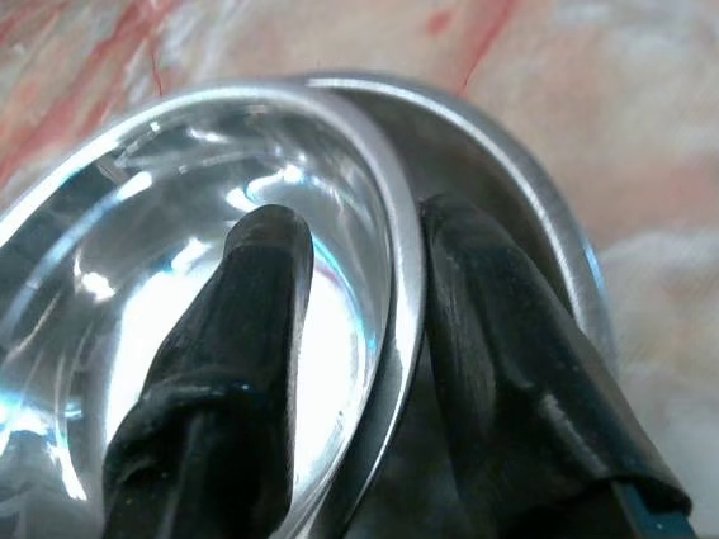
closer: the spot at pixel x=116, y=251 or the spot at pixel x=264, y=265 = The spot at pixel x=264, y=265.
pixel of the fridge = Not in this picture.
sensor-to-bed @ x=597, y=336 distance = Not found.
viewer distance to the spot at pixel x=478, y=118 = 13 centimeters.
the bowl @ x=129, y=253 distance from viewpoint = 16 centimeters.
